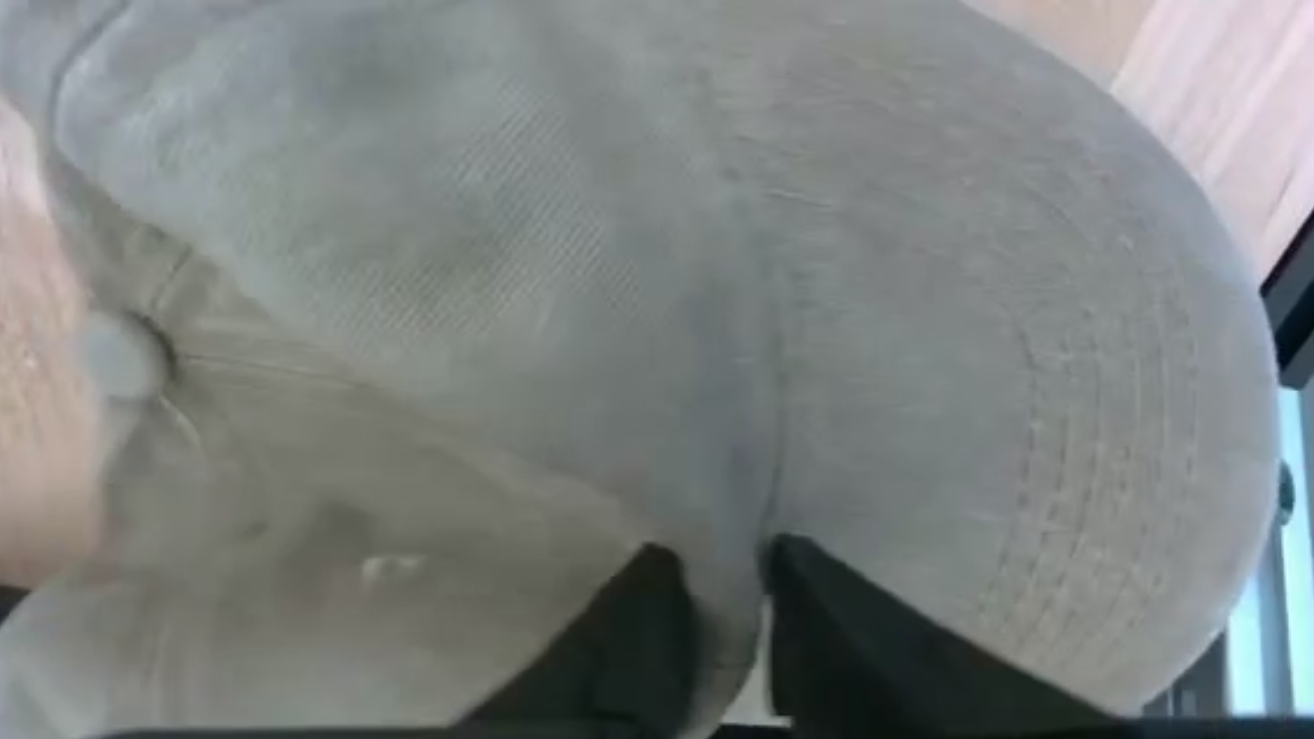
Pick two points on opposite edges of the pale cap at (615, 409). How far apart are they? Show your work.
Actual size ≈ 19.9 cm
Edge pixels: (103, 409), (1273, 409)
Apparent size = 1273 - 103 = 1170 px
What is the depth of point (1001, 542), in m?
0.118
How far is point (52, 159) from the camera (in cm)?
11.7
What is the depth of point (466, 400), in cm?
11.3
